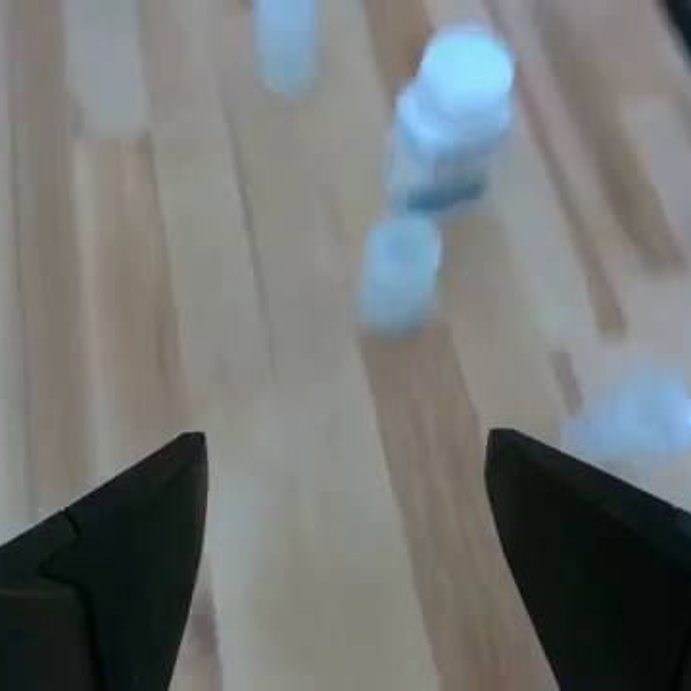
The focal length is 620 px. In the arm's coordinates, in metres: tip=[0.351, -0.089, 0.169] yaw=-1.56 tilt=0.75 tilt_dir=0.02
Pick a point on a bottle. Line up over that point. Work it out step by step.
Bottle: at (452, 104)
Spot straight below the gripper: (317, 554)
Offset right in the image ≈ 0.057 m
Offset up in the image ≈ 0.171 m
Image right, in the arm's axes = (cos(yaw), sin(yaw)) = (cos(-1.56), sin(-1.56)) = (0.011, -1.000)
Image up, in the arm's axes = (-sin(yaw), cos(yaw)) = (1.000, 0.011)
Move = offset right × image right + offset up × image up = 0.057 × (0.011, -1.000) + 0.171 × (1.000, 0.011) = (0.172, -0.055) m
Goal = tip + move = (0.351, -0.089) + (0.172, -0.055) = (0.523, -0.144) m
Distance to move = √(0.172² + (-0.055)²) = 0.181 m
Lined up before moving (within 0.02 m)? 0.181 ≥ 0.02, so no
